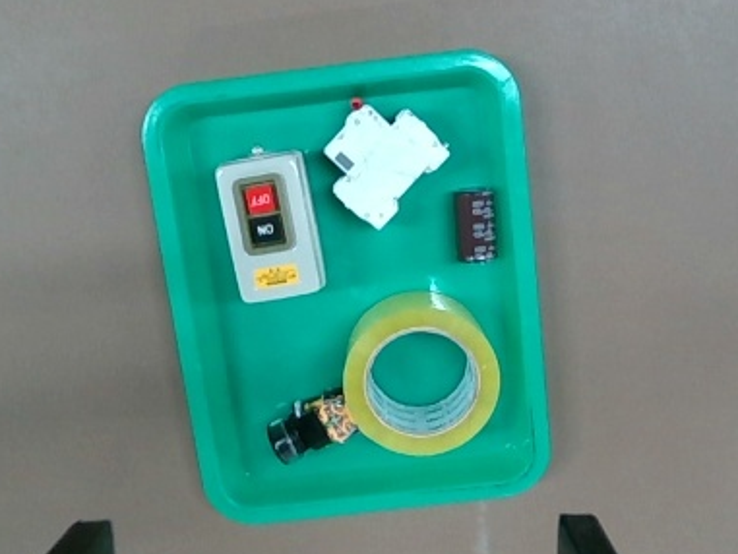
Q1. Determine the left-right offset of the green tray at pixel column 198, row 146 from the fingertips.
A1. left: 127 mm

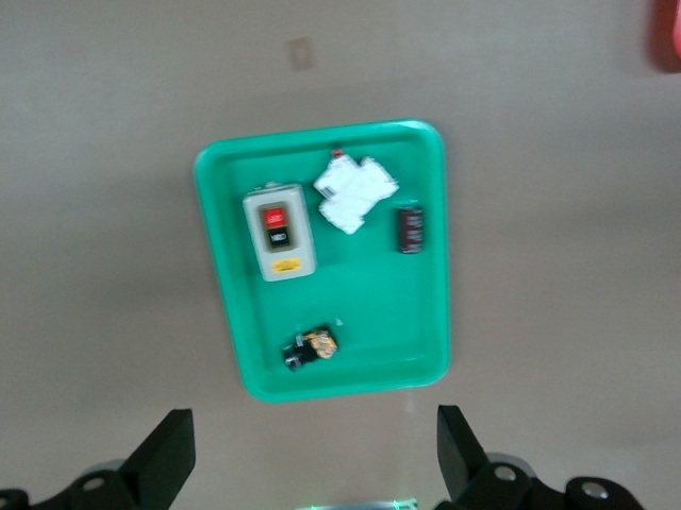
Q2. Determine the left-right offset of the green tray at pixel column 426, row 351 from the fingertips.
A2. right: 118 mm

